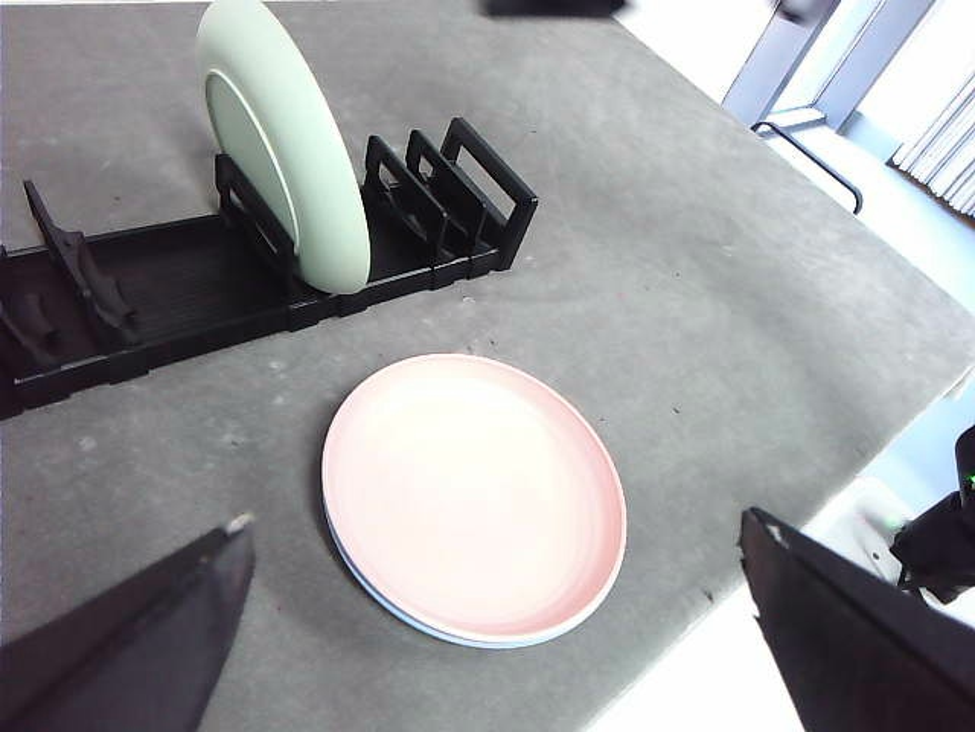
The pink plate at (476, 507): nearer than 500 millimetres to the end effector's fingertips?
yes
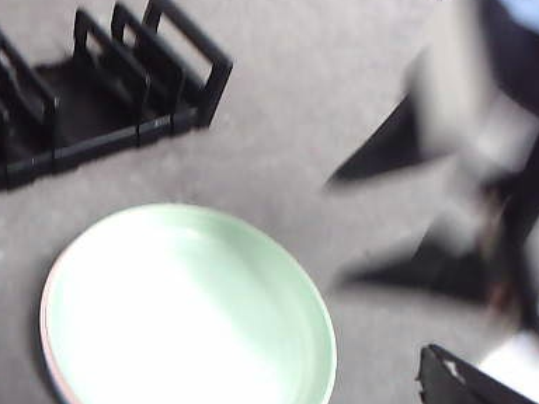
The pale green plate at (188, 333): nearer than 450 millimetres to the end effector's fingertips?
yes
